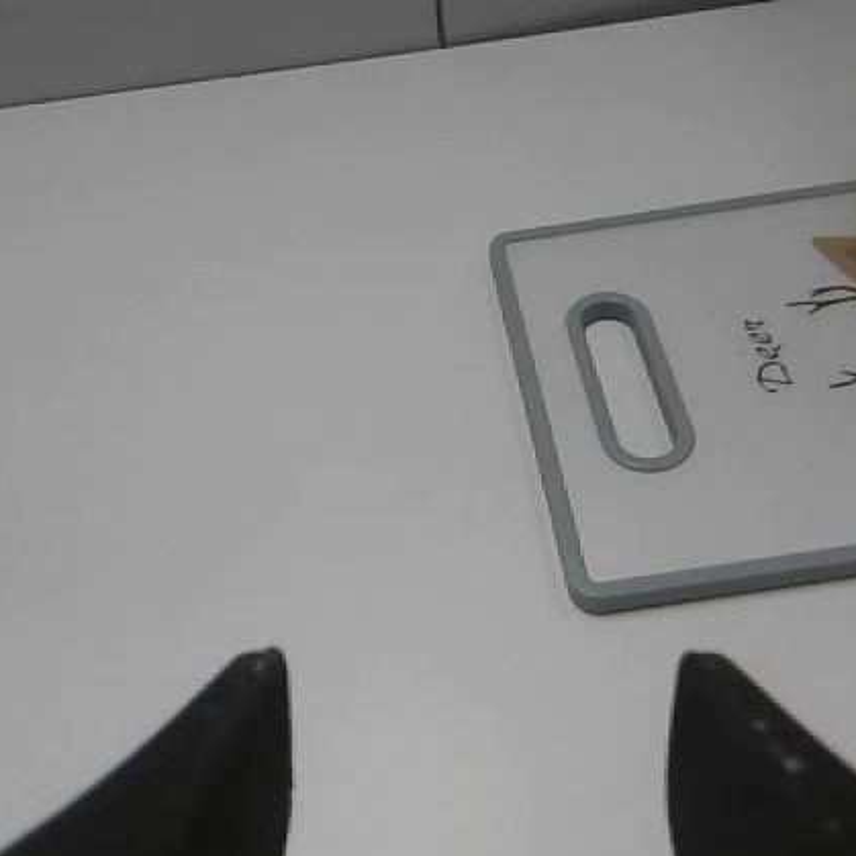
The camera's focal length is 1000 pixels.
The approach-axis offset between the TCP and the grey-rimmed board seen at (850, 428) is 0.301 m.
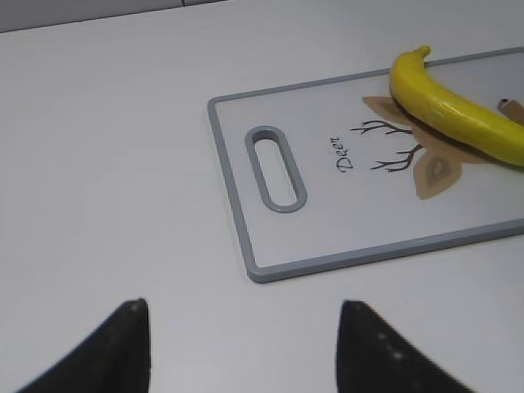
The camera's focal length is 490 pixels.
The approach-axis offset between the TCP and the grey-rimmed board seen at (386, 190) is 0.306 m.
